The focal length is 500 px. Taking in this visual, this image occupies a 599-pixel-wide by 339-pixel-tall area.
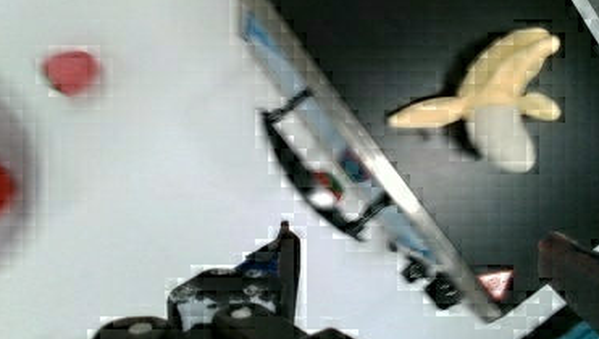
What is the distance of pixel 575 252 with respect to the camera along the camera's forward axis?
0.482 ft

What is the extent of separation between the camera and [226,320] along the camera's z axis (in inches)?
3.99

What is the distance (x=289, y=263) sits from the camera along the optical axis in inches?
5.14

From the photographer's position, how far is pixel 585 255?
14.2cm

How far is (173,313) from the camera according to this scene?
4.44 inches

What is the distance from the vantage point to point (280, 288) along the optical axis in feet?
0.38

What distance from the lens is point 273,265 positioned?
0.13 metres
